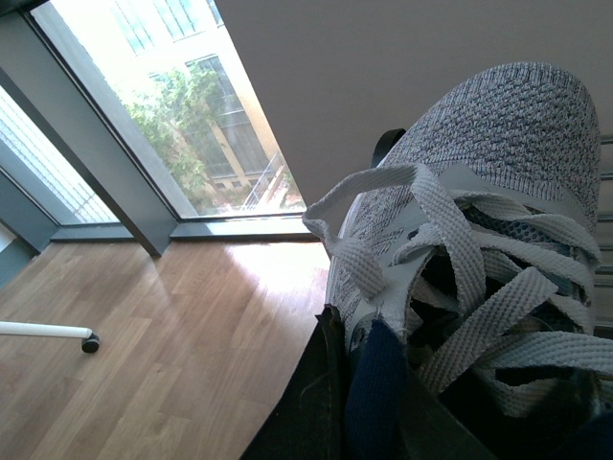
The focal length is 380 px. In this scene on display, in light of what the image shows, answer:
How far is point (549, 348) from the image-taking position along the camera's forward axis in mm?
82

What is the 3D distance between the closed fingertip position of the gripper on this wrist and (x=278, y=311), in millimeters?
1036

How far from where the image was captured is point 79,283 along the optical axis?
5.399 feet

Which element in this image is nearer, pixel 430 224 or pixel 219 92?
pixel 430 224

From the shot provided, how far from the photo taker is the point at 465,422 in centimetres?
9.1

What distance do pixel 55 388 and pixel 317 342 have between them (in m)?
1.434

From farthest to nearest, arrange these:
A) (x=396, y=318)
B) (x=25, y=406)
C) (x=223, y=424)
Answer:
1. (x=25, y=406)
2. (x=223, y=424)
3. (x=396, y=318)

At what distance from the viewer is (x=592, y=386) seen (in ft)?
0.276

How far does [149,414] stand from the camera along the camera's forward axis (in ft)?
3.260

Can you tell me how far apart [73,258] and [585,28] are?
81.74 inches

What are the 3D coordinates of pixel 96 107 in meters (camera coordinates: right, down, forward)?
(-0.725, -0.440, 1.308)

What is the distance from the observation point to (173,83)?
1.171 metres

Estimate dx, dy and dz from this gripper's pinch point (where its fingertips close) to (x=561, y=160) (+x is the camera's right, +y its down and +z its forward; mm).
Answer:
(79, -47, 28)

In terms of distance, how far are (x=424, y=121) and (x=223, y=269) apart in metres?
1.278

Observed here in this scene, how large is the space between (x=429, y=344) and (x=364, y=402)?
3.4cm

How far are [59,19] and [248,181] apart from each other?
0.742 m

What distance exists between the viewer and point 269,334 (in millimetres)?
1058

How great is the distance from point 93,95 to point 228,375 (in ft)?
3.245

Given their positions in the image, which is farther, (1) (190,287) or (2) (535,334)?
(1) (190,287)

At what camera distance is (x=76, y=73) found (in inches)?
46.81

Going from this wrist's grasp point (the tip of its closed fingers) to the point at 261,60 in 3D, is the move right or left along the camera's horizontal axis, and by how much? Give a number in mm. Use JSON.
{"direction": "left", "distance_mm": 66}

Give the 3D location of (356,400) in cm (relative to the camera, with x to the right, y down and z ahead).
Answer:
(0.9, 2.9, 6.7)

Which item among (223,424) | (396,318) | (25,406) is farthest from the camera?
(25,406)

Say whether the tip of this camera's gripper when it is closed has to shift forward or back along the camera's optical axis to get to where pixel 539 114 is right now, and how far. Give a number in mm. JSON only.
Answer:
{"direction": "forward", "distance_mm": 31}

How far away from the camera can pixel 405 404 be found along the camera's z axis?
2.56 inches

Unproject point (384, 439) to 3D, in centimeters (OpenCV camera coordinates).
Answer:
(1.3, 3.4, 6.4)

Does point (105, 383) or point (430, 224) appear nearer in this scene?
point (430, 224)
